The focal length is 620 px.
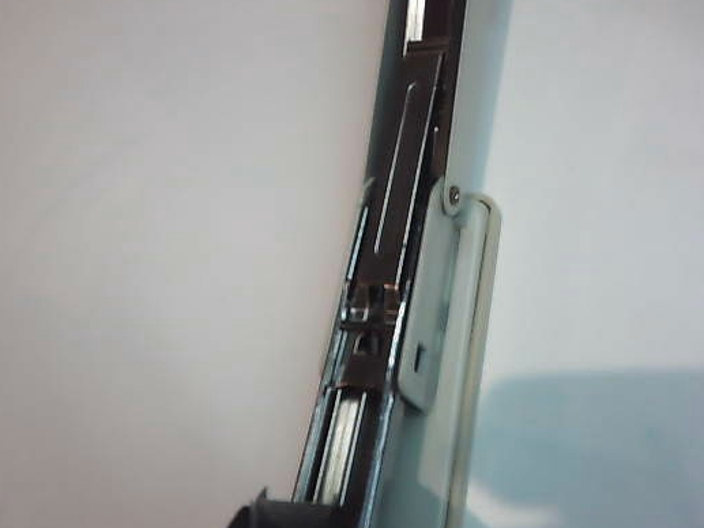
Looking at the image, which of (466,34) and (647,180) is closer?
(647,180)

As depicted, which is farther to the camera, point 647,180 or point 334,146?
point 334,146

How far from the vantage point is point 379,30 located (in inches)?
7.99

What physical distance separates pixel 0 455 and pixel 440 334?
0.473 feet

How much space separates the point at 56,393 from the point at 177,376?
0.146 ft

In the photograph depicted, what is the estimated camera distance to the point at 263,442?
0.160m

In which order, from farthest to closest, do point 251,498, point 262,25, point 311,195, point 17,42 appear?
point 17,42 → point 262,25 → point 311,195 → point 251,498

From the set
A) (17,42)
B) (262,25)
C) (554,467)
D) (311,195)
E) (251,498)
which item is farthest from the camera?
(17,42)

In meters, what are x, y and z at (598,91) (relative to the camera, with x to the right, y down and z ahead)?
(0.065, -0.045, 0.166)

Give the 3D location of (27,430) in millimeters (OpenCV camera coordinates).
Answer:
(-100, 51, 190)

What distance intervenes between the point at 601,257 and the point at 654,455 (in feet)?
0.150

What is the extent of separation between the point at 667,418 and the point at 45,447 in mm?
169

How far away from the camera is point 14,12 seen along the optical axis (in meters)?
0.292

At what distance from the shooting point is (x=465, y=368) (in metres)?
0.142

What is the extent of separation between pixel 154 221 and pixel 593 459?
14.9 centimetres

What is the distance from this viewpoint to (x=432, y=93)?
149 mm

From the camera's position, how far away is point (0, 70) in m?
0.277

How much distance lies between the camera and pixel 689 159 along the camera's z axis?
0.149 m

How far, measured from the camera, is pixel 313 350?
0.544 feet

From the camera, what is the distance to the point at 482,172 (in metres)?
0.168

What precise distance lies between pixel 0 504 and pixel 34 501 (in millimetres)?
13

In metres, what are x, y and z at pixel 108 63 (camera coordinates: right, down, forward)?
(-0.097, -0.080, 0.250)

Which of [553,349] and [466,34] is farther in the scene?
[466,34]
